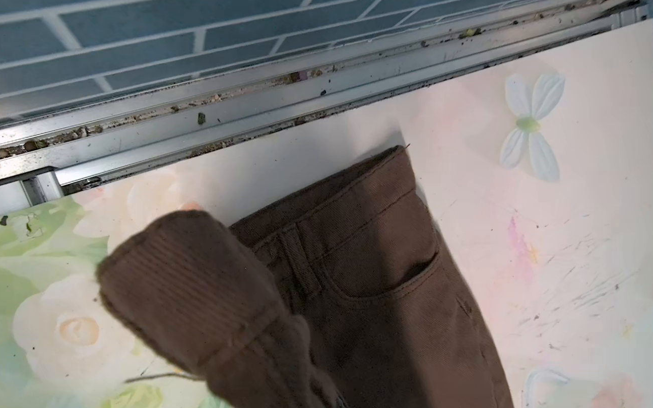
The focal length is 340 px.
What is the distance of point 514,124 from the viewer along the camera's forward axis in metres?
0.355

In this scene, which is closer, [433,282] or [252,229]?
[252,229]

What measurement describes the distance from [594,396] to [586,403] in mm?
17

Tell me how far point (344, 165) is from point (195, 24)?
0.140m

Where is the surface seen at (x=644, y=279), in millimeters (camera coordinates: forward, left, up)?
(461, -424, -96)

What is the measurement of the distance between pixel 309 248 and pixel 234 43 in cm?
14.4

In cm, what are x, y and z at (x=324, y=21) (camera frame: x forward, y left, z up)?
(25.1, 0.2, 12.2)

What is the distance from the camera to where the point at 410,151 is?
0.999 feet

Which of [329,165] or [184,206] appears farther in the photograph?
[329,165]

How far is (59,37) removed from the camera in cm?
15.9

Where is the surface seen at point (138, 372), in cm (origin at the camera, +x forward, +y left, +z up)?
(22.5, 13.0, -10.9)

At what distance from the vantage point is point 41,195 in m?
0.221

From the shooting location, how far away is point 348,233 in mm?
272

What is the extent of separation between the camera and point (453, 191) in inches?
12.86

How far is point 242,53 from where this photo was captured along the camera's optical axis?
0.837ft

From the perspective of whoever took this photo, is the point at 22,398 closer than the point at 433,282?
Yes

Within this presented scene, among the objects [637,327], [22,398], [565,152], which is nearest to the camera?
[22,398]

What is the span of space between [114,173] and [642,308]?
0.638m

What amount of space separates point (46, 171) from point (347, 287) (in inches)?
8.85

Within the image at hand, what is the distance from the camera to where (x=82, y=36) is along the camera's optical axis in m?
0.165

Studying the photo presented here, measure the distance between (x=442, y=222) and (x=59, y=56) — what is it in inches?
11.85

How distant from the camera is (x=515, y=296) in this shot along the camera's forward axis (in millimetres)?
367

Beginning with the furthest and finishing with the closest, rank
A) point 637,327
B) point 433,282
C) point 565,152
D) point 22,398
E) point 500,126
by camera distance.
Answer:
point 637,327
point 565,152
point 500,126
point 433,282
point 22,398
